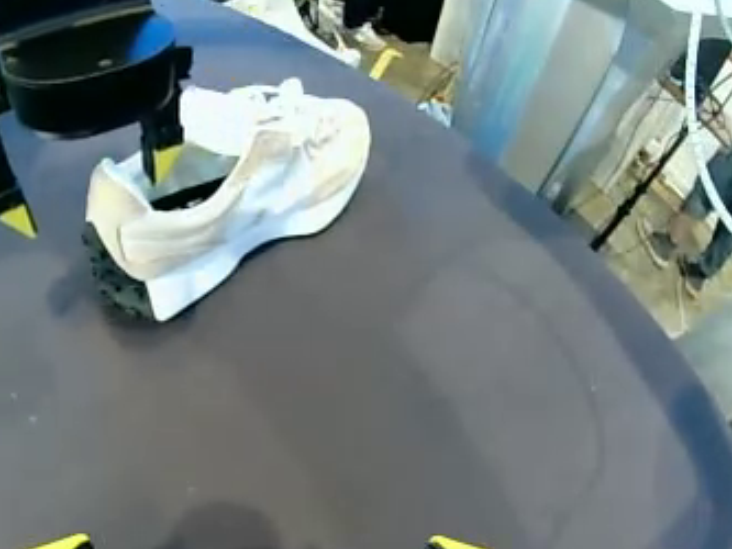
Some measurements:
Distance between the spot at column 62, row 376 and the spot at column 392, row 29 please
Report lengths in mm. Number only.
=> 2860
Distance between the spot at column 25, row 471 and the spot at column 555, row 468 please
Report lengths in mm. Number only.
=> 396
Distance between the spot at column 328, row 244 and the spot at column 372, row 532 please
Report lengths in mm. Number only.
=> 236
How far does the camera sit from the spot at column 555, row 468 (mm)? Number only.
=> 326
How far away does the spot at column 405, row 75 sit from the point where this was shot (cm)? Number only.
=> 227
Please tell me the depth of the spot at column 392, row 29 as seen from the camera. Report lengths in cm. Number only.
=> 261
